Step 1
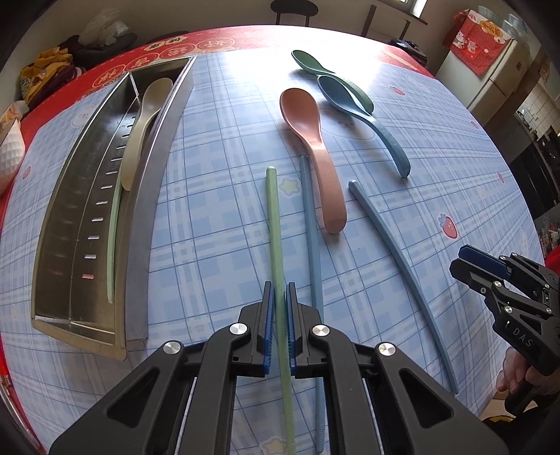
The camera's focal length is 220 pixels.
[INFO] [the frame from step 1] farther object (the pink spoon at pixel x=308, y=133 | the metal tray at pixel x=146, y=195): the pink spoon
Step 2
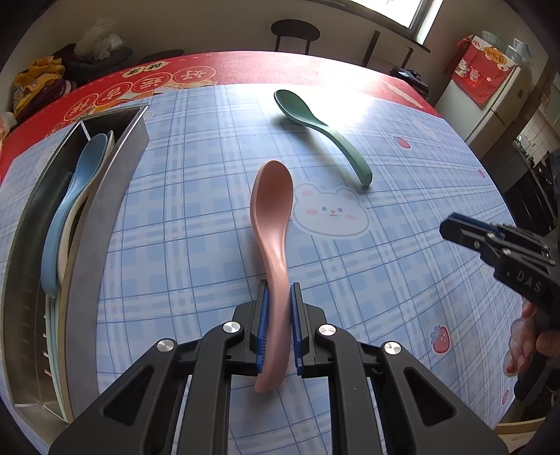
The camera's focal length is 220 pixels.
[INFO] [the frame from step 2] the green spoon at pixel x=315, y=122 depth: 202mm
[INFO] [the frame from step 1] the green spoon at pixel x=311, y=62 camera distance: 233mm
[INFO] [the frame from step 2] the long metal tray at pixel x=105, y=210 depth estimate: 113mm
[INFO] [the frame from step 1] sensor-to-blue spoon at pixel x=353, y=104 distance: 201mm
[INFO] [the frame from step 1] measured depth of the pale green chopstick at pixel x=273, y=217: 148mm
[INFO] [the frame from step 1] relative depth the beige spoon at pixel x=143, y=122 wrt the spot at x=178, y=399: 100mm
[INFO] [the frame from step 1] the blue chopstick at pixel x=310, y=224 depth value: 147mm
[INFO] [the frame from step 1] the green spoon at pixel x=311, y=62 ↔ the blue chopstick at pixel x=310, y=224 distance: 251mm
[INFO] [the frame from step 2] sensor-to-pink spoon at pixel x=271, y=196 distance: 139mm
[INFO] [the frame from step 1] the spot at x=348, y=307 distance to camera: 132mm
